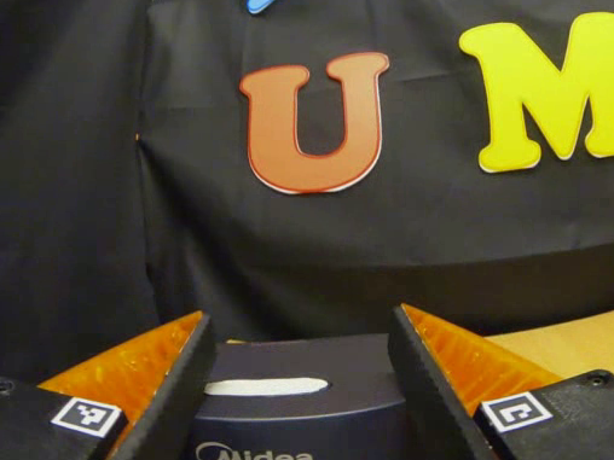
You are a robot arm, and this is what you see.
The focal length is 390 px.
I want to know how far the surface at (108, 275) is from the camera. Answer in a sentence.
The range from the camera to the surface at (108, 275) is 79.8 centimeters.
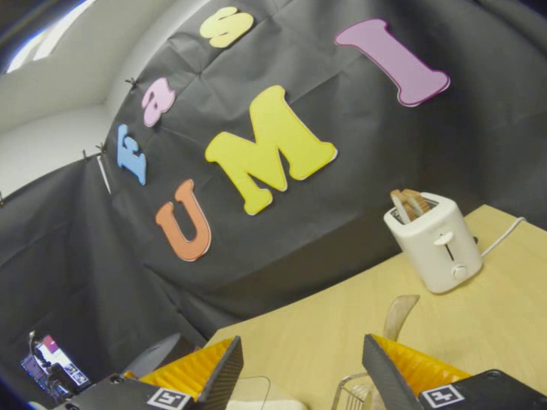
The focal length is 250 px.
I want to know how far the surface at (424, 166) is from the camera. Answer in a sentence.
The range from the camera to the surface at (424, 166) is 51.6 centimeters.
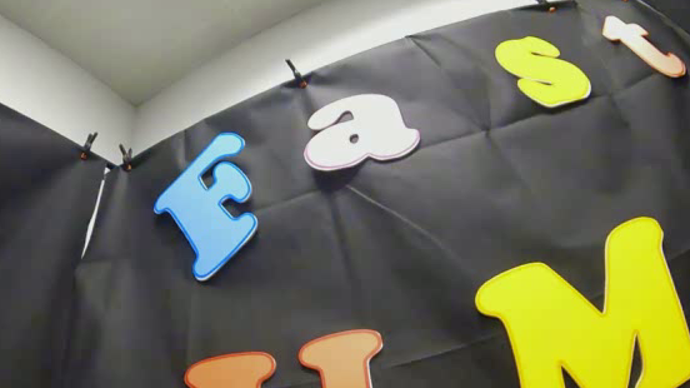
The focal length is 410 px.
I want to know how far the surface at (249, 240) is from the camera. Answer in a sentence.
The range from the camera to the surface at (249, 240) is 70.8 centimeters.
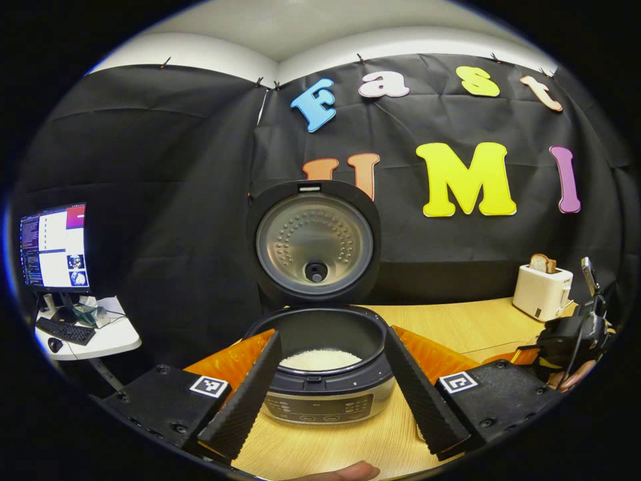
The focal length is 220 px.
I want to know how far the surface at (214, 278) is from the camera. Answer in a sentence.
The range from the camera to the surface at (214, 278) is 82.5 centimeters.
